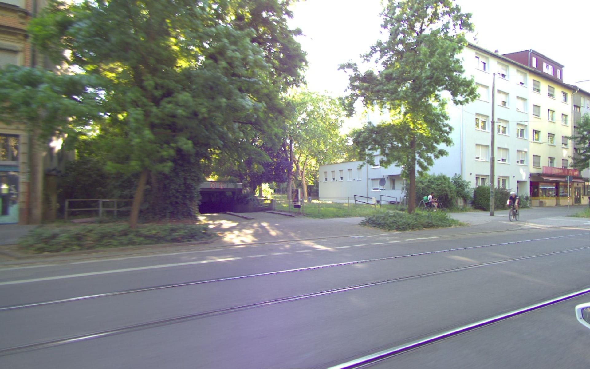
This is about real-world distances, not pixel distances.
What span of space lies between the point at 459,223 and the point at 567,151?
125 feet

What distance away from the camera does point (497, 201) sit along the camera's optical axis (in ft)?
92.2

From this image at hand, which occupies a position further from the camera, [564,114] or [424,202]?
[564,114]

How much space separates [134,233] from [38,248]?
2.28m

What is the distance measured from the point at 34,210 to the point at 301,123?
35.0 meters

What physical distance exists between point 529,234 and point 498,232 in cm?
100

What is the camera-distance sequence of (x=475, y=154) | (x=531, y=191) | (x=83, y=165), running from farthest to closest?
1. (x=531, y=191)
2. (x=475, y=154)
3. (x=83, y=165)

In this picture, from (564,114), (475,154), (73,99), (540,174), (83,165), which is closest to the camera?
(73,99)

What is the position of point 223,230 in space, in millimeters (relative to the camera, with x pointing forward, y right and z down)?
(12157, -2964, 1687)

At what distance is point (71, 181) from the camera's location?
16.9 meters

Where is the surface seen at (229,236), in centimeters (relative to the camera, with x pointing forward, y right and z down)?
(1084, -244, 172)

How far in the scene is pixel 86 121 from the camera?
25.8ft

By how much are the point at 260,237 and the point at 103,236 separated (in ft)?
15.8

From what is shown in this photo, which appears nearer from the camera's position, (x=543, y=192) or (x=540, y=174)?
(x=540, y=174)

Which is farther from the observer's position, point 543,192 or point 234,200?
point 543,192

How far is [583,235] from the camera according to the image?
10.6m

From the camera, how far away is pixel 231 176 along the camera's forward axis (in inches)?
1173

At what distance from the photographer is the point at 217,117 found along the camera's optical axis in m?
8.98

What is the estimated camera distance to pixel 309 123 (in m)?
38.9

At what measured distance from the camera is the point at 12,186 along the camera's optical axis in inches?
489

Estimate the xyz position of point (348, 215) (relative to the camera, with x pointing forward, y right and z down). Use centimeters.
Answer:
(1887, 320, 170)

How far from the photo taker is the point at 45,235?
823 cm

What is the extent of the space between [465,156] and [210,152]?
77.4 feet
